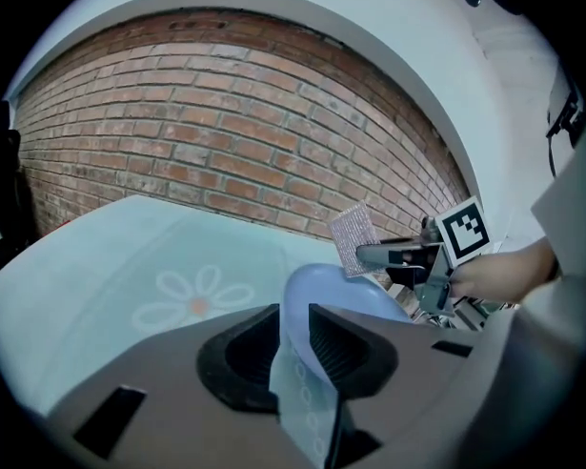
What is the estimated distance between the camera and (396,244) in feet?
0.595

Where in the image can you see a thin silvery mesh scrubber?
(353, 238)

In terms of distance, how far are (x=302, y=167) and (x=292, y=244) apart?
238 millimetres

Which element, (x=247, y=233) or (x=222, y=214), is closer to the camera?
(x=247, y=233)

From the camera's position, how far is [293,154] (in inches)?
15.64

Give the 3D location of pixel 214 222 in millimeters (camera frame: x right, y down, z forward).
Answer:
(-210, -33, 359)

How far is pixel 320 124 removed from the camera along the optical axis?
0.371 metres

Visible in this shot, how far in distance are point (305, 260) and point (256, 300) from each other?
7.09 inches

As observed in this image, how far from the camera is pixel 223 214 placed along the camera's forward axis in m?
0.428

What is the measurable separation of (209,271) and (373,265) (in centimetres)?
26.7

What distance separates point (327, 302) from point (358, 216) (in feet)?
0.511

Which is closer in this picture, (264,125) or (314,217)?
(264,125)

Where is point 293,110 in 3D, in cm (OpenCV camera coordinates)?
(0.0, -36.0, 34.0)

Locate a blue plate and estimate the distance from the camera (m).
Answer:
(341, 289), 0.274 m

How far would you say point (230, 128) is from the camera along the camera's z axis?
12.99 inches

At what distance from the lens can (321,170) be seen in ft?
1.420

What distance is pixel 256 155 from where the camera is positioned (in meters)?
0.379

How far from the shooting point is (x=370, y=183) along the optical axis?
48.5cm

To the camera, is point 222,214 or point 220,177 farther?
point 222,214
